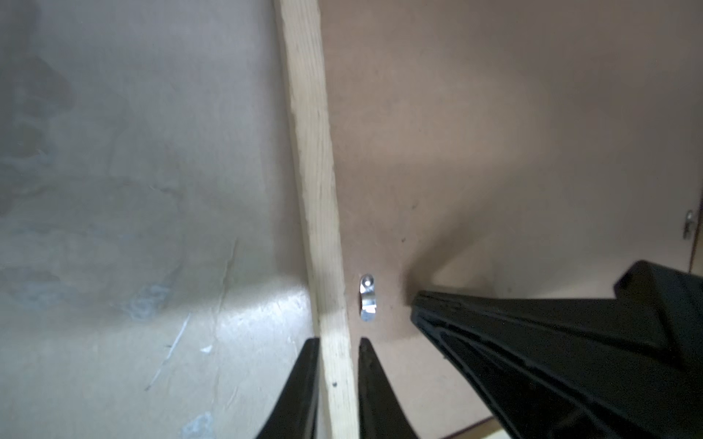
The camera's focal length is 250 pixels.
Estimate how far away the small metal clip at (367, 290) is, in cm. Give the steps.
Physical size: about 2.5 cm
Edge pixels: (367, 274), (368, 320)
Apparent size = sqrt((368 - 367)^2 + (320 - 274)^2) = 46 px
Depth = focal length * physical size / apparent size = 250 * 2.5 / 46 = 13.6 cm
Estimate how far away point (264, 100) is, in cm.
10.8
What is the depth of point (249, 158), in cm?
11.0
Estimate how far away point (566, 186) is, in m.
0.160
